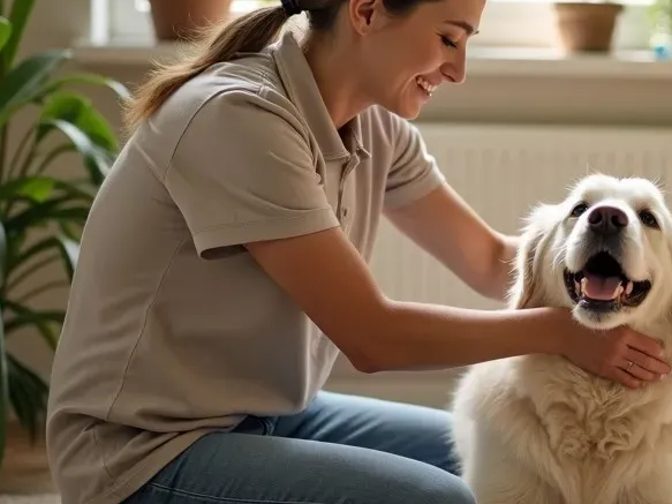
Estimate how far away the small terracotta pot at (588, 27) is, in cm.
396.7
